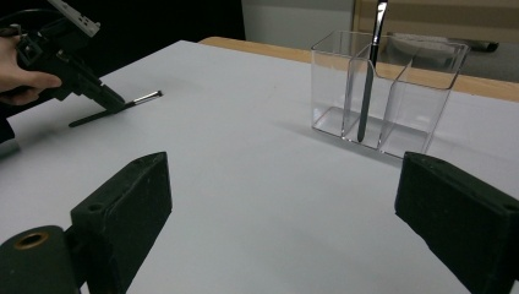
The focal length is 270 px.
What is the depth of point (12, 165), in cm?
34.7
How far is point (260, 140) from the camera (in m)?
0.327
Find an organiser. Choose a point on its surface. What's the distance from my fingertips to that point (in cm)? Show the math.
Where the fingertips would meet: pixel (279, 162), depth ≈ 11.2 cm
Organiser: pixel (416, 69), depth ≈ 27.1 cm
Forward = object depth − fingertip depth = 27.1 − 11.2 = 15.9 cm
Right of the fingertips ≈ 15.3 cm
Down from the fingertips ≈ -8.6 cm
Straight-line distance = √(forward² + right² + down²) = √(15.9² + 15.3² + (-8.6)²) = 23.7 cm
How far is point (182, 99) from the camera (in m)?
0.431
